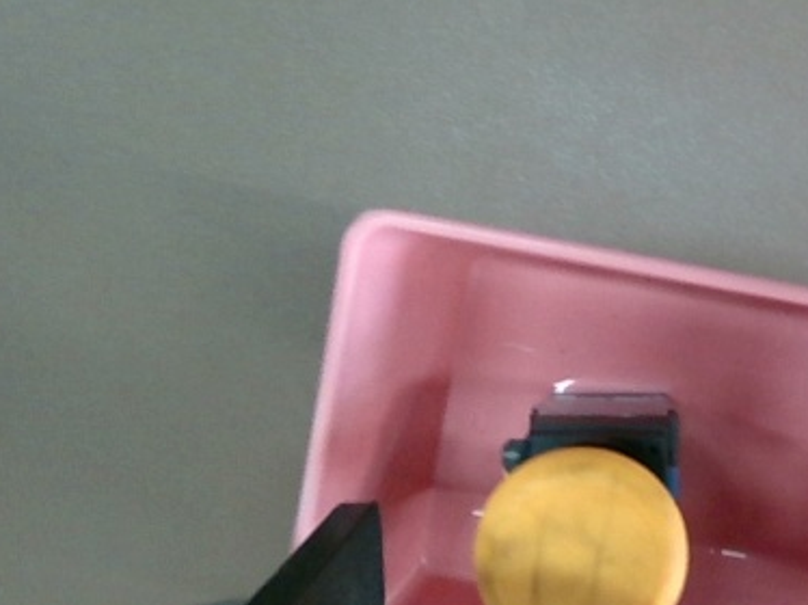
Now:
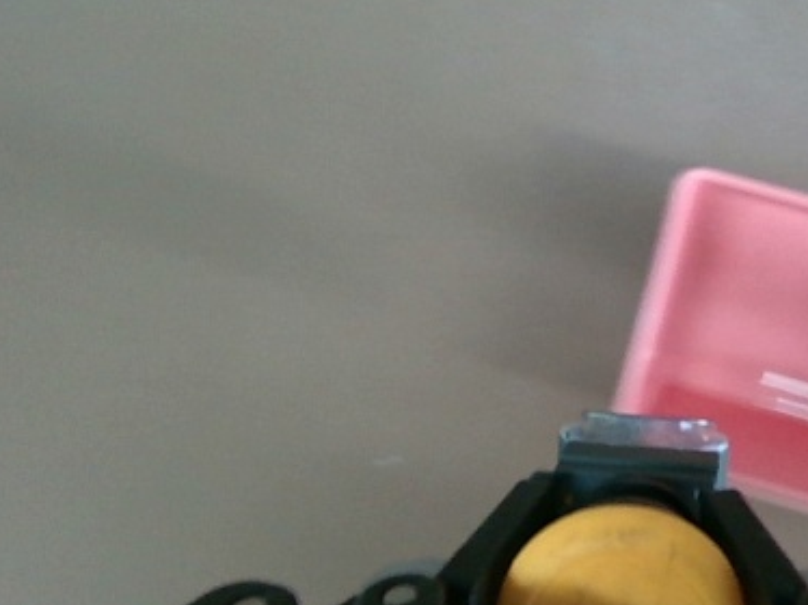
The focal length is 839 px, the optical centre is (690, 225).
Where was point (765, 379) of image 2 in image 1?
hidden
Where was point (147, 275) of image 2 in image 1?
out of view
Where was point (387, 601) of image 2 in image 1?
on the gripper
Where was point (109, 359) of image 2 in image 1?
out of view
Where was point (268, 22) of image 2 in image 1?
out of view
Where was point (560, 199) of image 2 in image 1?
[233, 296]
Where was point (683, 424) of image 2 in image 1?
moved
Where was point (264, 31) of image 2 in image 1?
out of view
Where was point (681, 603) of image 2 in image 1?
moved
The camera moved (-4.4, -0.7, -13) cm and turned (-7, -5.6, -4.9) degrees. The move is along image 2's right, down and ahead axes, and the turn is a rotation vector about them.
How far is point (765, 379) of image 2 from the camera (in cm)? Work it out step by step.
Match in image 1: hidden, so can't triangulate
Estimated depth ≈ 36.7 cm
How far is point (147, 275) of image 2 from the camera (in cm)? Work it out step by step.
Match in image 1: out of view, so can't triangulate
Estimated depth ≈ 38.6 cm
